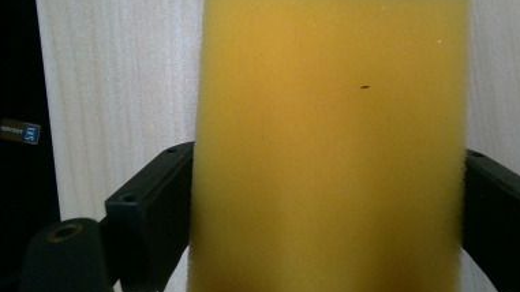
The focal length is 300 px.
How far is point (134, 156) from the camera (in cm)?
11.0
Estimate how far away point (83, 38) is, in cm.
11.0
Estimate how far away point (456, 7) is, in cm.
7.7
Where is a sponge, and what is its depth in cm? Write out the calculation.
Position in the image: (330, 139)
Endpoints: (196, 137), (463, 149)
Size in pixels = sqrt((463 - 196)^2 + (149 - 137)^2) = 267 px
Actual size ≈ 5.9 cm
Depth = focal length * actual size / size in pixels = 300 * 5.9 / 267 = 6.6 cm
